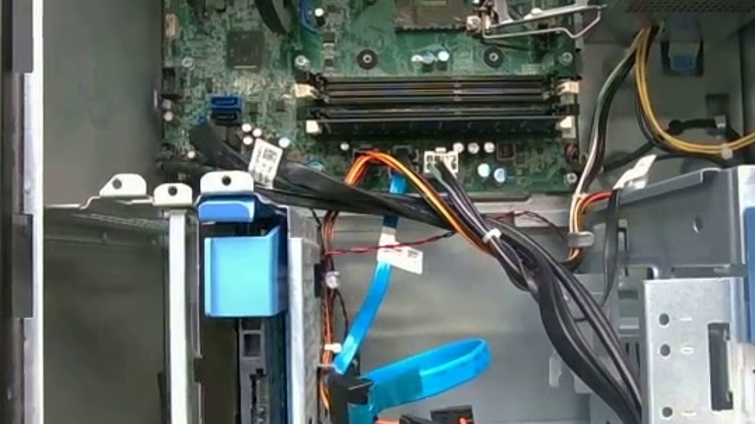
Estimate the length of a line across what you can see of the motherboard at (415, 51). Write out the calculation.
Physical size ≈ 24.3 cm
Edge pixels: (164, 51), (576, 51)
Apparent size = 576 - 164 = 412 px
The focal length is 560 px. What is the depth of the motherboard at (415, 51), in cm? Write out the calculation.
Distance = focal length · physical size / apparent size = 560 · 24.3 / 412 = 33.0 cm
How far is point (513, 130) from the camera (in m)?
0.319
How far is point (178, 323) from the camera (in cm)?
18.4
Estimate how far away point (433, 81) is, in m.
0.321
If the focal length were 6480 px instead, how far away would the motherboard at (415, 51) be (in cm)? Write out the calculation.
Distance = focal length · physical size / apparent size = 6480 · 24.3 / 412 = 382.2 cm
